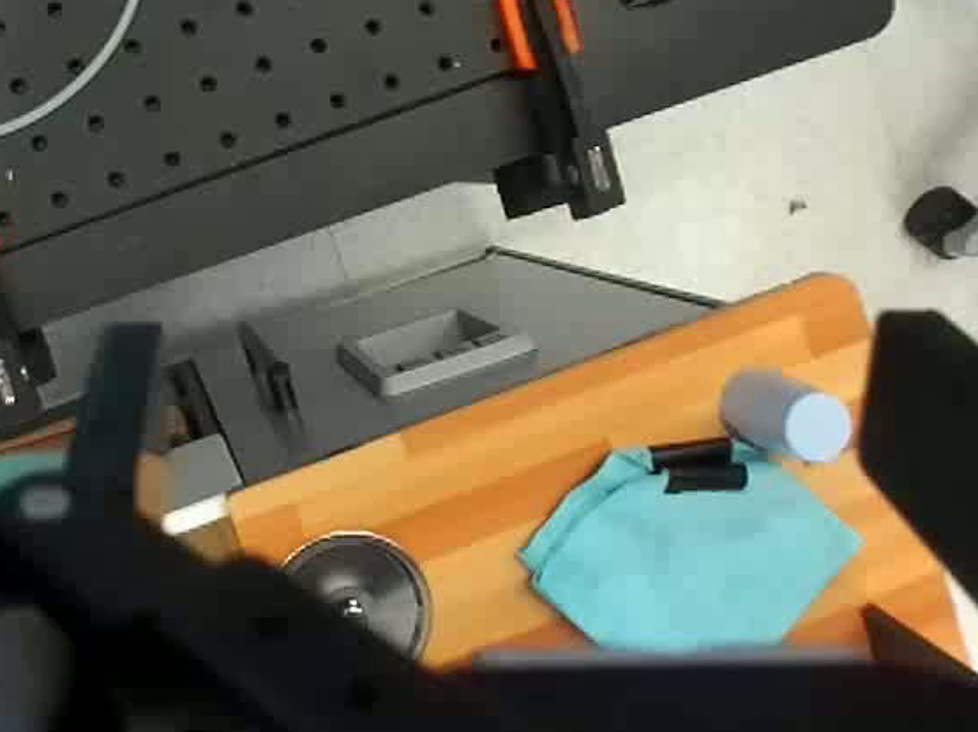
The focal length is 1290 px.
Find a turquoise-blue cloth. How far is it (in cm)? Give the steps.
Position in the image: (675, 572)
Endpoints: (596, 473), (779, 635)
Span in the image = √((779 − 596)² + (635 − 473)²) = 244 px
True span ≈ 15.2 cm
Depth = focal length × true span / span in the image = 1290 × 15.2 / 244 = 80.4 cm
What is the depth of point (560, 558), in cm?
75.9
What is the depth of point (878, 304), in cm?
141.4
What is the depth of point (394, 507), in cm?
75.6
